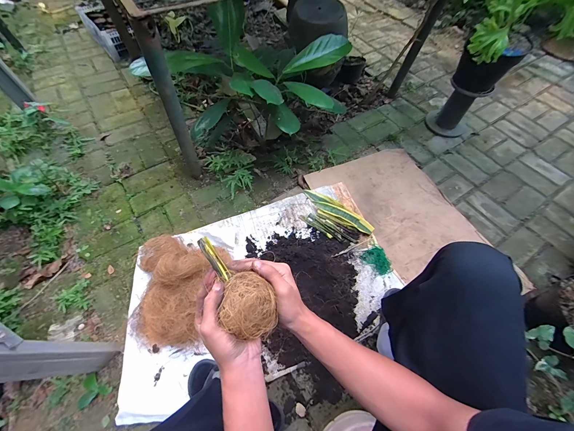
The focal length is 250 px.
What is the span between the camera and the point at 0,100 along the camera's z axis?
1.217m

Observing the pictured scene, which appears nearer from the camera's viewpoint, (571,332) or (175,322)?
(571,332)

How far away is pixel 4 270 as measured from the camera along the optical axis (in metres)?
0.795

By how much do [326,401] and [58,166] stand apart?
52.48 inches

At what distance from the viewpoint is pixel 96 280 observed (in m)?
0.815

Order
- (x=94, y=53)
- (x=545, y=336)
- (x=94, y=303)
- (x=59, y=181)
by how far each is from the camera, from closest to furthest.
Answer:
(x=545, y=336) → (x=94, y=303) → (x=59, y=181) → (x=94, y=53)

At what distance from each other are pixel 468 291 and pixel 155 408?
0.788m

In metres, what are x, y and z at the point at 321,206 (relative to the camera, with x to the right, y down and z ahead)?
(0.130, -0.033, 0.940)

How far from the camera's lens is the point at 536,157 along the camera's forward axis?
115.7 centimetres

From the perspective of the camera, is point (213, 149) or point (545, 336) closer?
point (545, 336)

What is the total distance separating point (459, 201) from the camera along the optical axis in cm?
101.6

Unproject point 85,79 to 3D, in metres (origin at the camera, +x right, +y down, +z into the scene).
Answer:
(-1.094, -0.738, 1.337)

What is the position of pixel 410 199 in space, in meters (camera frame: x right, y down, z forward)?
(0.511, -0.065, 1.015)

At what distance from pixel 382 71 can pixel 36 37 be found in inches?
84.35

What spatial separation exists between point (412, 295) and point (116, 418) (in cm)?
78.5

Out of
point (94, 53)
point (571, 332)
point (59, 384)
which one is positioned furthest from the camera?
point (94, 53)

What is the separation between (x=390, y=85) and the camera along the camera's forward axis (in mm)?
1414

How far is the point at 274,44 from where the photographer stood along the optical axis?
1.678 metres

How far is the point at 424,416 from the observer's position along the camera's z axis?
0.329 m

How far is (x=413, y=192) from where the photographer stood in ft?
3.389

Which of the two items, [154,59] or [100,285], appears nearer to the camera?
[154,59]

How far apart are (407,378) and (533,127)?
158.7 cm

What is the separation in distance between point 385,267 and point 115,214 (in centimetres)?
102.6
